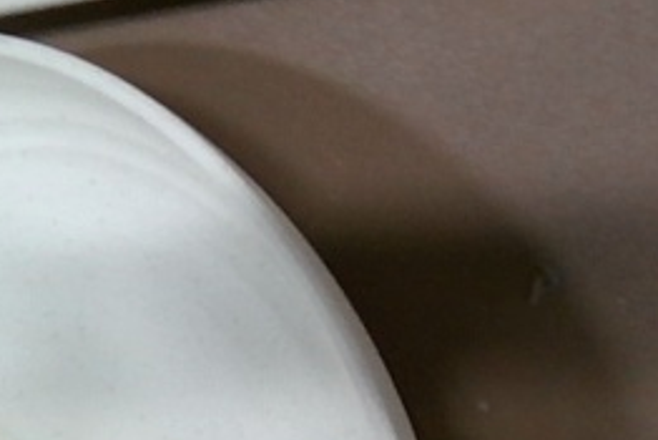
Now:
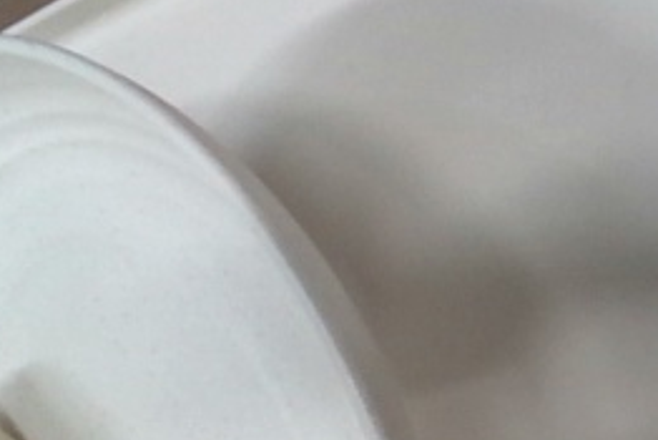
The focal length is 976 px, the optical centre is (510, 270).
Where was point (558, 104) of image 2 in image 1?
out of view
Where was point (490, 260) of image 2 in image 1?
out of view
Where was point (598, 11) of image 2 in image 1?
out of view
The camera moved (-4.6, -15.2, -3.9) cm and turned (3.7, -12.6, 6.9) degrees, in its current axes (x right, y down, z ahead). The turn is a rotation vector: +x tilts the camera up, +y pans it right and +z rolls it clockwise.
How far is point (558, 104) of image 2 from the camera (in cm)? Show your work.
Match in image 1: out of view, so can't triangulate
Estimated depth ≈ 20.4 cm
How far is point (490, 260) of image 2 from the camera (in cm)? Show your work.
Match in image 1: out of view, so can't triangulate
Estimated depth ≈ 21.9 cm
